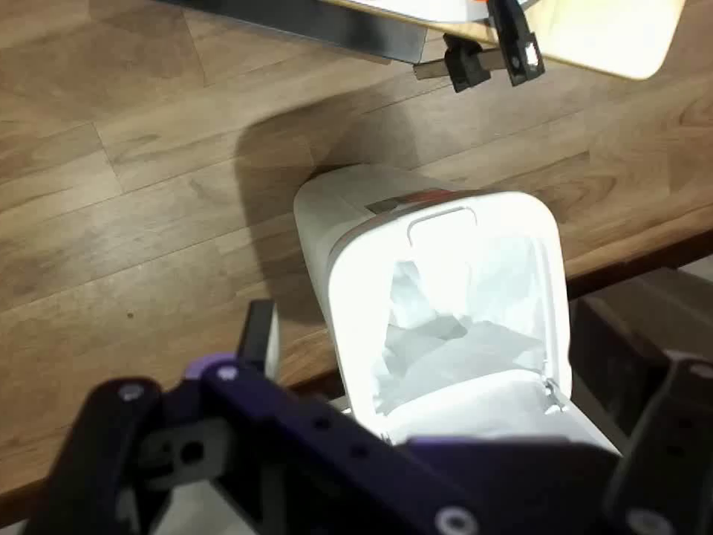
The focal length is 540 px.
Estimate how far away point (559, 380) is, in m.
0.773
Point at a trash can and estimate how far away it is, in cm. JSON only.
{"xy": [416, 362], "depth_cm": 92.9}
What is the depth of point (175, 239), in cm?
119.8
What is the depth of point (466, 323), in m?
0.964
